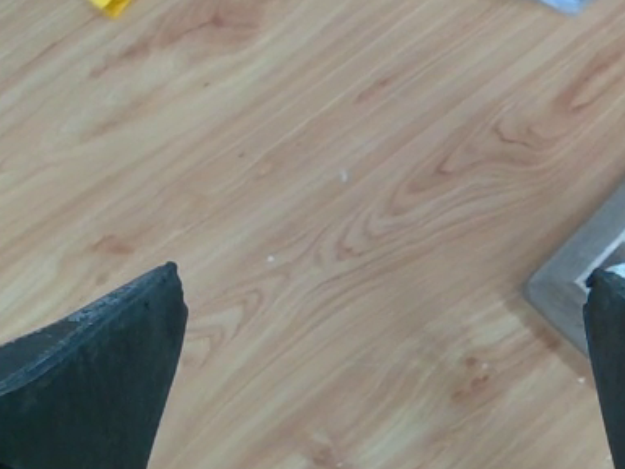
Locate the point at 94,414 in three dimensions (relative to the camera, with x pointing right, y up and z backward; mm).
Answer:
(-31, -26, -108)

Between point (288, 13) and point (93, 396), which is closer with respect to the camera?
point (93, 396)

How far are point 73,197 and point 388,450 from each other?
9.63 inches

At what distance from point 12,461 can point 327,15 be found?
0.40 metres

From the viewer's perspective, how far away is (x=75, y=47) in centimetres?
48.0

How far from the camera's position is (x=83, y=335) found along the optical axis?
106 millimetres

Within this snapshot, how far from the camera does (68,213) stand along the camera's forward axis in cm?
44.9

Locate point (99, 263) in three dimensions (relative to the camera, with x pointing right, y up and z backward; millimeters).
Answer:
(-125, -17, -436)

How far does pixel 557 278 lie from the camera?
0.35 meters

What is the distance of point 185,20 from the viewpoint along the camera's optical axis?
0.47 m

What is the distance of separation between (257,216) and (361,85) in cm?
10.2

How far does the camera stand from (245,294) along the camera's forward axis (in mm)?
410

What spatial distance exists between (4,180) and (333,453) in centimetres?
26.9

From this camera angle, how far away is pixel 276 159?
0.43m

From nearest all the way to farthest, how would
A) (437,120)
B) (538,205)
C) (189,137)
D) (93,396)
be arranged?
(93,396), (538,205), (437,120), (189,137)

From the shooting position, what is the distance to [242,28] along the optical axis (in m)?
0.46

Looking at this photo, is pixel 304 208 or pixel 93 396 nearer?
pixel 93 396

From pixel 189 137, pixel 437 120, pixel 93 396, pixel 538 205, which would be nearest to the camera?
pixel 93 396

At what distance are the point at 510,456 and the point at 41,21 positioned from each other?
1.340 ft

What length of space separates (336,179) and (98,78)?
17.7cm

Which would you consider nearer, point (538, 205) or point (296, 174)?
point (538, 205)

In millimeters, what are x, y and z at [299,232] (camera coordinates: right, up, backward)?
(-7, 1, -412)

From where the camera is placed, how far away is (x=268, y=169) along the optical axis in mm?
427
